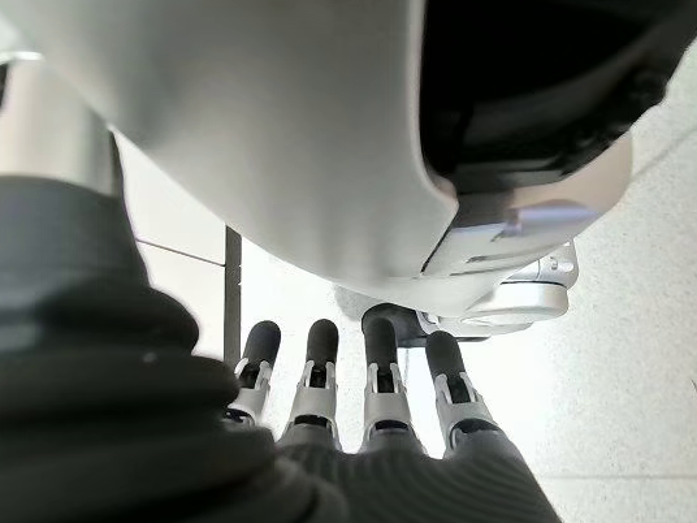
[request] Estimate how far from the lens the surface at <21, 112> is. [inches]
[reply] 2.5
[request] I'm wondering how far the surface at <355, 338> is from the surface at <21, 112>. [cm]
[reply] 53.6
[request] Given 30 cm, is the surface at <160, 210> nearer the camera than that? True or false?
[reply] false
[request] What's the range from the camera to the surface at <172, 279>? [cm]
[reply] 44.7
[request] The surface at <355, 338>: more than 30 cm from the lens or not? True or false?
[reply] true
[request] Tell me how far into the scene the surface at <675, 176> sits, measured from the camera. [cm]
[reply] 58.2
